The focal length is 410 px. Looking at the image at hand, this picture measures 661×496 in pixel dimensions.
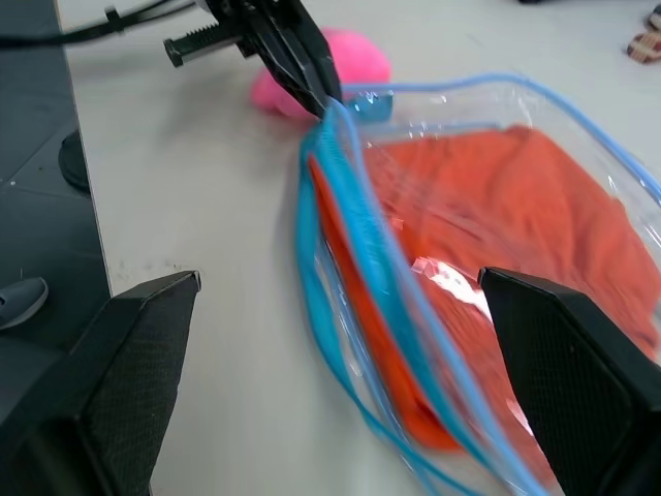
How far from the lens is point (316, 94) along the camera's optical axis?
22.8 centimetres

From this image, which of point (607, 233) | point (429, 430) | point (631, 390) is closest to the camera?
point (631, 390)

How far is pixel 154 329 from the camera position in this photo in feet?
0.24

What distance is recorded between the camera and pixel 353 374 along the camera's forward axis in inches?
7.21

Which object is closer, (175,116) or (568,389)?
(568,389)

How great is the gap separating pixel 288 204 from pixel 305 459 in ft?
0.45

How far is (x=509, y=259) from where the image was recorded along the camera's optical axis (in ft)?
0.74

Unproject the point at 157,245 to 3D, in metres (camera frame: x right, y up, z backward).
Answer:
(-0.093, 0.002, -0.228)

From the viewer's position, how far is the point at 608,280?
22.3 cm

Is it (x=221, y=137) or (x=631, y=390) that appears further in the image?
(x=221, y=137)

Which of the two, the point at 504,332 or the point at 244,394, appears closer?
the point at 504,332

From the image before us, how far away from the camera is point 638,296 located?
220mm

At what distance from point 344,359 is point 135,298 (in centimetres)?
12.7

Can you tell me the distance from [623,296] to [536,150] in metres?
0.11

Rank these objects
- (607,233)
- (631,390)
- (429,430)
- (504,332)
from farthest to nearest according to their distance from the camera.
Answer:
(607,233)
(429,430)
(504,332)
(631,390)

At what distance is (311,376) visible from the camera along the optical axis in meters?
0.19

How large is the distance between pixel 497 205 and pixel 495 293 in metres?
0.17

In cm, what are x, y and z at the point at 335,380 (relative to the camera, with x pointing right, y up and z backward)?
(0.5, -6.1, -18.8)

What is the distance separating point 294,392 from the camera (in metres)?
0.19

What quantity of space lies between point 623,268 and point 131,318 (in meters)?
0.26

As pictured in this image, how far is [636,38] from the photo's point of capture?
17.37 inches

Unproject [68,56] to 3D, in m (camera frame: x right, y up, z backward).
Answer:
(-0.198, 0.149, -0.313)

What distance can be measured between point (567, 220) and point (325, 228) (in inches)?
5.89
